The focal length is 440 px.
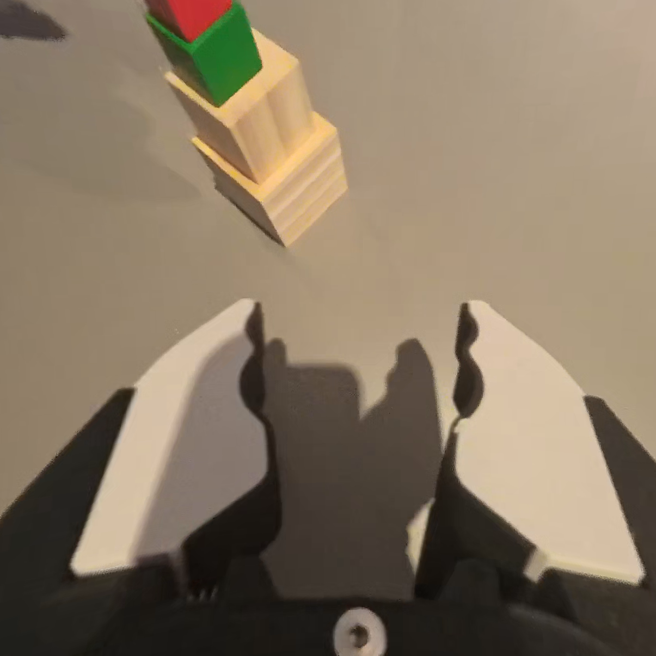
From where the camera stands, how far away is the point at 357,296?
24.0 centimetres

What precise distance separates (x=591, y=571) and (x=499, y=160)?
0.783ft

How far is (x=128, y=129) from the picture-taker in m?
0.29

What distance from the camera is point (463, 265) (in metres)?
0.23

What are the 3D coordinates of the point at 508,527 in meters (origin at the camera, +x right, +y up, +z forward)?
(0.027, -0.030, 0.062)

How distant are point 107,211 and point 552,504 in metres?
0.29

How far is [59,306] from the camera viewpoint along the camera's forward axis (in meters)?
0.27

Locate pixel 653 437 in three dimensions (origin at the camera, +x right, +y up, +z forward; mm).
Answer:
(158, -54, 199)

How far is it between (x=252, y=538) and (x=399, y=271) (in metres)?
0.19

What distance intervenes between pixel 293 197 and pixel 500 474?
18.1 cm

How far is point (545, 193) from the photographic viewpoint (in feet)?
0.78

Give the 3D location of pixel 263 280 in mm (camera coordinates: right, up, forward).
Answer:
(-35, 26, 251)

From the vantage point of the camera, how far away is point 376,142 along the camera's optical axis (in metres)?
0.26

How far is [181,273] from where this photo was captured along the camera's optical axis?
259 mm

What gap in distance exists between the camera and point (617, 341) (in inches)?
8.36

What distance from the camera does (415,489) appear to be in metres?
0.21

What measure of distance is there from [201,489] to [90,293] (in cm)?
22.9
